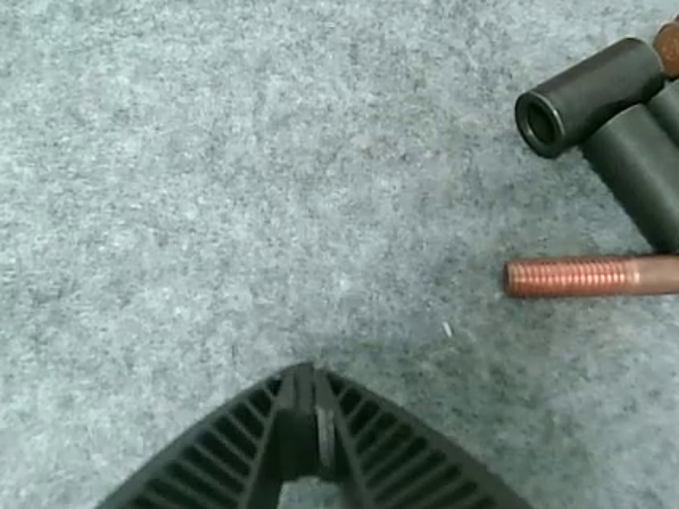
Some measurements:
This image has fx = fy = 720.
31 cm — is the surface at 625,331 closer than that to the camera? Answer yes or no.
yes

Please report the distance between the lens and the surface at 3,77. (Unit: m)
0.186 m

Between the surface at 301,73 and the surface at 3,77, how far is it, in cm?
7.5 cm

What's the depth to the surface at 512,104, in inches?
7.5 in

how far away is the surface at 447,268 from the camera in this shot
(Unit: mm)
173 mm

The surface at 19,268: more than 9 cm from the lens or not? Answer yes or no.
yes

